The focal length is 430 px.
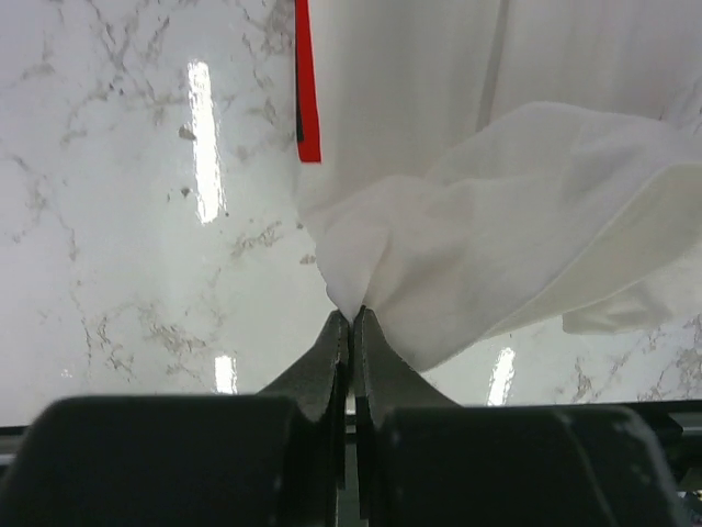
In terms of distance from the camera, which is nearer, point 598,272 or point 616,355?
point 598,272

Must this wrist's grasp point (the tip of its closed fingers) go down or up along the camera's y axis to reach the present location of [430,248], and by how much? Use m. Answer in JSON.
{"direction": "up", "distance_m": 0.025}

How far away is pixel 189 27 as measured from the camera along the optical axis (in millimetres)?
218

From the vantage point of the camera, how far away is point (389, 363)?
3.74 inches

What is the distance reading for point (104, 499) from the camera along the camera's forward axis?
30mm

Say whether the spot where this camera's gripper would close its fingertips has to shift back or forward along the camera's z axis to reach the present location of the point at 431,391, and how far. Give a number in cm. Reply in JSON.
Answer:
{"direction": "back", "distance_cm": 7.1}

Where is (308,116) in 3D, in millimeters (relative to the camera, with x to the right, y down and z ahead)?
(-27, -84, 244)

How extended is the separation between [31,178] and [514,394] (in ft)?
1.241

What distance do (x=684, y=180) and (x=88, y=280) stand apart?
0.339 m

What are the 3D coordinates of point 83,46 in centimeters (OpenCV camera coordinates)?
(-13.9, -11.1, 21.6)

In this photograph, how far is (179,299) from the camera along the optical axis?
0.286 meters

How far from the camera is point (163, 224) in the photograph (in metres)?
0.262

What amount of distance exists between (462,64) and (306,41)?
0.088m

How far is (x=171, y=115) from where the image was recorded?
0.774 ft

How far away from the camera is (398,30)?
0.231 m

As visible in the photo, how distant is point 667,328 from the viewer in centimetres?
35.3

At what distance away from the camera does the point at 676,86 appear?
0.263m

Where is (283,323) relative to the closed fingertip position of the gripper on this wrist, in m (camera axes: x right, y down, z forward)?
(-0.050, 0.023, 0.155)

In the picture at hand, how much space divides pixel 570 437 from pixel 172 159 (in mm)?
257

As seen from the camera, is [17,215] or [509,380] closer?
[17,215]

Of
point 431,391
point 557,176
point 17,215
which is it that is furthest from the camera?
point 17,215

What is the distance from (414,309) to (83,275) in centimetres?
22.2

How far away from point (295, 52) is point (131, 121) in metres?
0.098

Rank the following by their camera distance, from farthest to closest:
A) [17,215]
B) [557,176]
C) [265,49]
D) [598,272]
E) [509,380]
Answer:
[509,380], [17,215], [265,49], [598,272], [557,176]

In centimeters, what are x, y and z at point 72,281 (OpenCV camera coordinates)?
(-18.1, 1.0, 27.1)

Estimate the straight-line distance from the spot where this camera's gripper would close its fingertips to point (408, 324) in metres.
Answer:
0.025

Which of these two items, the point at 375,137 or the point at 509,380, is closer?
the point at 375,137
